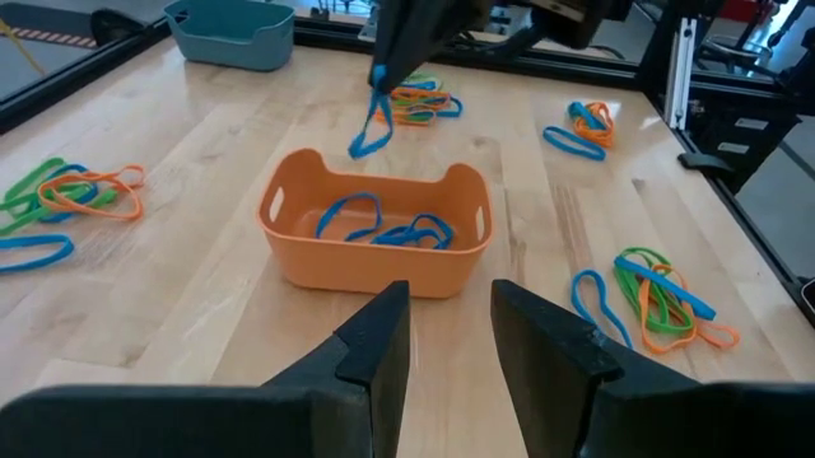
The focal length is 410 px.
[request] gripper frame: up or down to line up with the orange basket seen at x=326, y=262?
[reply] Down
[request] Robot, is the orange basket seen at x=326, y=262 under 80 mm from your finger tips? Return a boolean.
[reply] False
